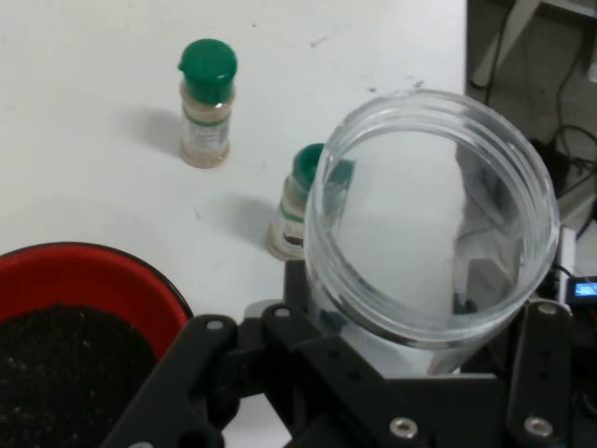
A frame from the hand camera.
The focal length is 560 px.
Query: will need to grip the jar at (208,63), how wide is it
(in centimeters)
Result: 3.3
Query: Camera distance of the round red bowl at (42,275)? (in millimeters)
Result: 338
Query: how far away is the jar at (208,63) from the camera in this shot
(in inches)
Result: 14.2
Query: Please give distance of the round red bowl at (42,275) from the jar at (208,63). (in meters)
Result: 0.165
